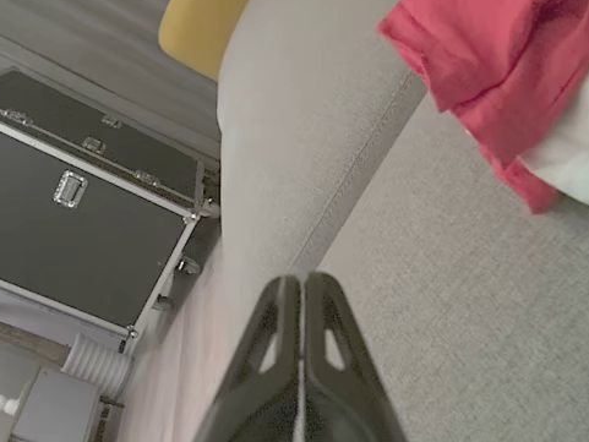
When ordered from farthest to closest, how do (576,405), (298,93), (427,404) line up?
(298,93) → (427,404) → (576,405)

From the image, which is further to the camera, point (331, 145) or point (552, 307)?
point (331, 145)

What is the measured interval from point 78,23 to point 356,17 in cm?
313.3

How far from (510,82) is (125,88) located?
3.641 meters

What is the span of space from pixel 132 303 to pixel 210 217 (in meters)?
0.581

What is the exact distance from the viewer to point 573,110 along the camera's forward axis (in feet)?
0.659

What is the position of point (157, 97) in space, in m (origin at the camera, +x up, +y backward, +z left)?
(0.740, -3.642, 0.821)

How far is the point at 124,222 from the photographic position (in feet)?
8.938

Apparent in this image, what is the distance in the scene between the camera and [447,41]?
233 millimetres

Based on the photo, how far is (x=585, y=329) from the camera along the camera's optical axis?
0.189 metres

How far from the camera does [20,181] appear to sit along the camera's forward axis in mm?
2602

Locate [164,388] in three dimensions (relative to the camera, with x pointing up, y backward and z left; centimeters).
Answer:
(-69.0, -244.9, 53.3)

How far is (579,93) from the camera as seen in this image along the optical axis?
199 millimetres

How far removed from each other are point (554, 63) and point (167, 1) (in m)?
3.560

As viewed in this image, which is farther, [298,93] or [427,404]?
[298,93]

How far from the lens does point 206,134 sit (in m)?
3.714

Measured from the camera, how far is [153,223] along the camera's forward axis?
2.741 meters

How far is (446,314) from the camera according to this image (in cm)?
25.7

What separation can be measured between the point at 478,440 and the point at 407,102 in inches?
16.96

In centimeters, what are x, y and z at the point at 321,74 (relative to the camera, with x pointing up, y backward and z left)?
(18.4, -76.1, -3.4)

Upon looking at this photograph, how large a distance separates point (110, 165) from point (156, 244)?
405 millimetres

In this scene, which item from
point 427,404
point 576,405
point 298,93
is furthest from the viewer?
point 298,93

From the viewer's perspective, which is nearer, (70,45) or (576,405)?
(576,405)
